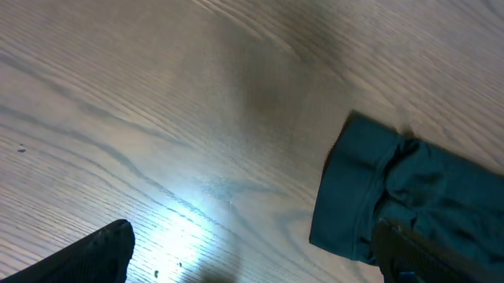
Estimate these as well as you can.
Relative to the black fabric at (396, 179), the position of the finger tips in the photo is lower.
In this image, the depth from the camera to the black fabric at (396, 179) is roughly 14.5in.
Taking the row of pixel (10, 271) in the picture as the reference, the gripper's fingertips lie above it.
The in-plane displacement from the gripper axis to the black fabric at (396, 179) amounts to 8.1in right and 5.5in down.
